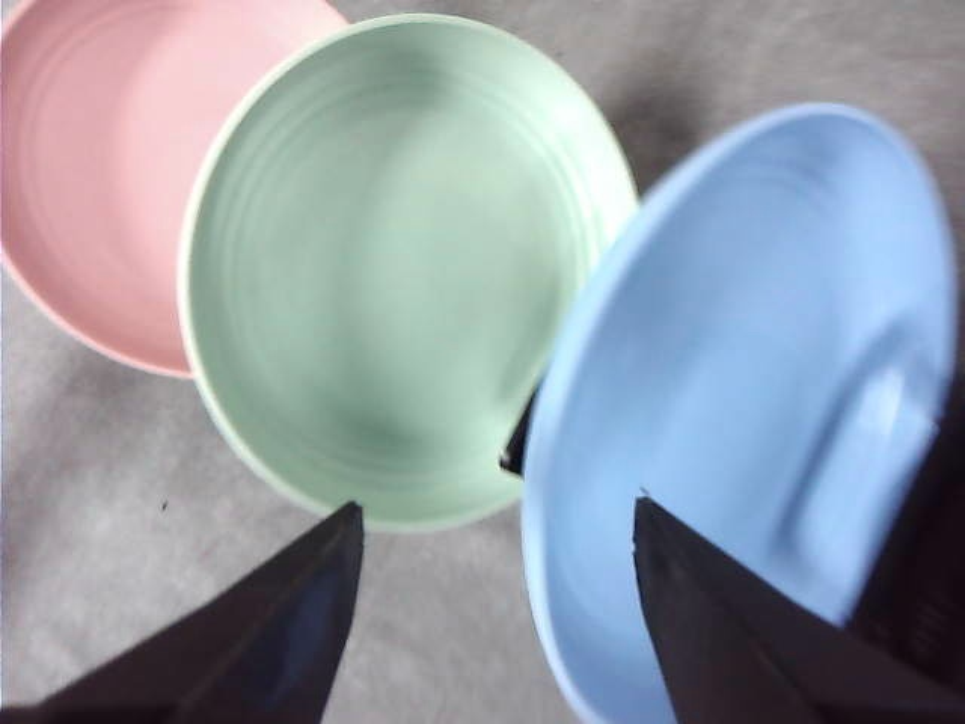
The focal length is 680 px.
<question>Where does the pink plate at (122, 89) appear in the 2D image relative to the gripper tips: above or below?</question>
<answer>above</answer>
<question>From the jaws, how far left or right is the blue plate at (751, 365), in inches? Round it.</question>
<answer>3 inches right</answer>
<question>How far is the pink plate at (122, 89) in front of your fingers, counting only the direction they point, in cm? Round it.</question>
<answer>25 centimetres</answer>
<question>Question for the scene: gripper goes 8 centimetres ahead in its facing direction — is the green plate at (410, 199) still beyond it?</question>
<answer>yes</answer>
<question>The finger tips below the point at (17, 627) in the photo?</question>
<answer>no</answer>
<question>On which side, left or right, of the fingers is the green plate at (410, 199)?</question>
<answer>left</answer>
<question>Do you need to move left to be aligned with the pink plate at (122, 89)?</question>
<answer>yes</answer>
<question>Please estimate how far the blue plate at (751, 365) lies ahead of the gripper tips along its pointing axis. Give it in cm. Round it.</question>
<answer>11 centimetres</answer>
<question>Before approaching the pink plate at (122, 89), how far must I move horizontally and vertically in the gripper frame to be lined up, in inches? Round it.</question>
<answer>7 inches left, 3 inches up</answer>
